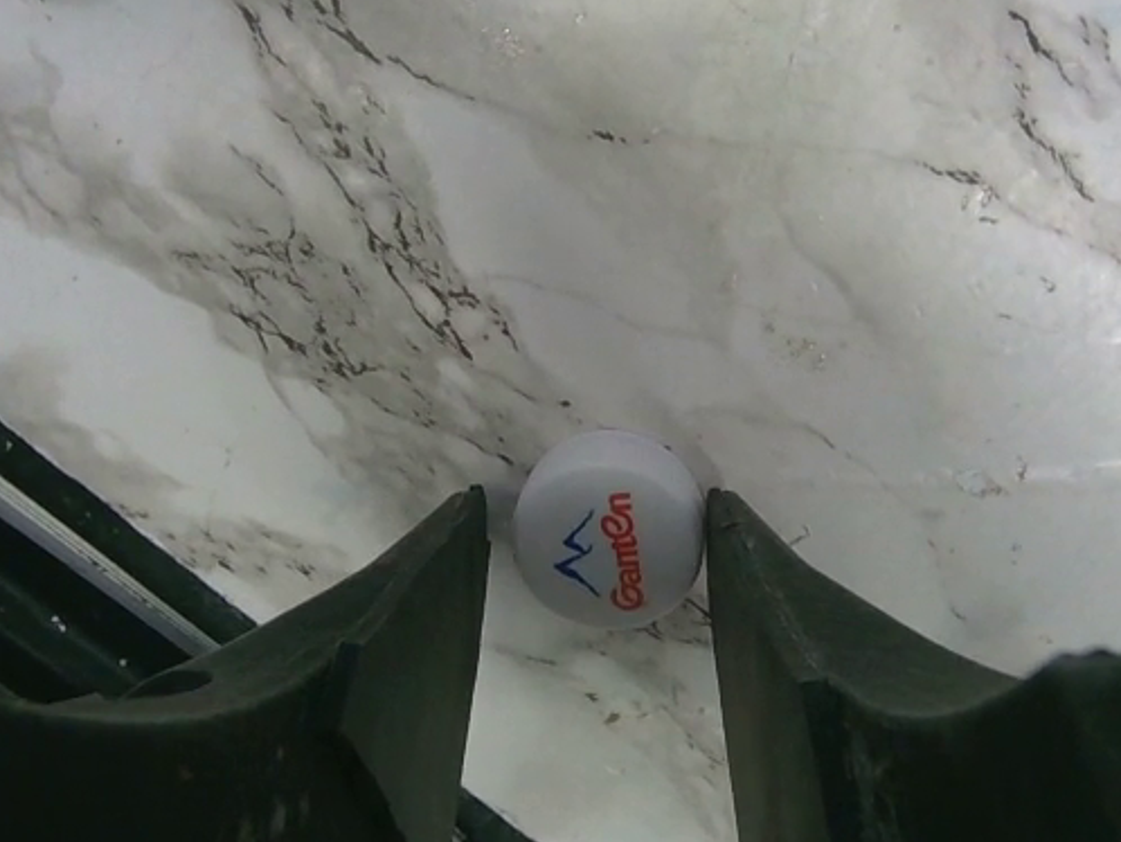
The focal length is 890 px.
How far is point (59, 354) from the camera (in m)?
0.15
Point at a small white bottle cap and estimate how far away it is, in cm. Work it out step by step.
Location: (608, 509)
Opposite edges: (608, 431), (608, 626)
Size in the image = 626 - 431 = 195 px
Real size: about 3.2 cm
Distance = focal length * real size / size in the image = 890 * 3.2 / 195 = 14.6 cm
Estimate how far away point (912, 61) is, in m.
0.13
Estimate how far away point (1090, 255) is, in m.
0.13
